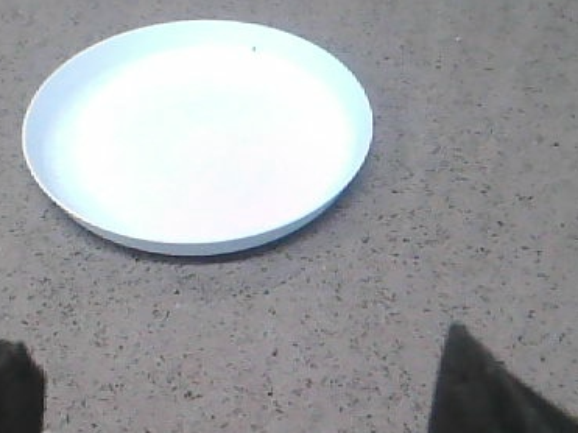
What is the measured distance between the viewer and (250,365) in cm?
32.2

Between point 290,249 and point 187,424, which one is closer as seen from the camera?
point 187,424

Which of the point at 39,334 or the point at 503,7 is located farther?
the point at 503,7

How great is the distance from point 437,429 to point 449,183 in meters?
0.304

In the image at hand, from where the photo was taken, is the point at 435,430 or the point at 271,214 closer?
the point at 435,430

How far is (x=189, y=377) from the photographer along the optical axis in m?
0.316

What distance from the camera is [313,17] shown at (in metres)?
0.512

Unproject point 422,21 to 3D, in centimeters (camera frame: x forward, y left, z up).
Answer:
(51.0, -8.7, 12.8)

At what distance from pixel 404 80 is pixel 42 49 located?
0.227 meters

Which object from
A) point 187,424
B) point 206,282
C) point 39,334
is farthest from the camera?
point 206,282

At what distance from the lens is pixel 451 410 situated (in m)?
0.104

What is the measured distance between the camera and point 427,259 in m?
0.366

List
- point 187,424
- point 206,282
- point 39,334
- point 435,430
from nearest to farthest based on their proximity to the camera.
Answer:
1. point 435,430
2. point 187,424
3. point 39,334
4. point 206,282

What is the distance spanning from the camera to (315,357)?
325 mm

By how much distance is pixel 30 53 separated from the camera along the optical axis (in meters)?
0.477

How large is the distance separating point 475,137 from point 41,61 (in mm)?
266

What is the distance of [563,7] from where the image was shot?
0.523 m

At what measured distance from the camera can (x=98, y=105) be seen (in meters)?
0.435

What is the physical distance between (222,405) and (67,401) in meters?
0.063

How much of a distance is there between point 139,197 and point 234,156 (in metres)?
0.058

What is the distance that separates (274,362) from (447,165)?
15.4 cm

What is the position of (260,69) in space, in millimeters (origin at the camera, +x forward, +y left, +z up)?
(461, 17, 89)

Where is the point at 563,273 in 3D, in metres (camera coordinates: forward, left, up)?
(0.361, -0.125, -0.026)
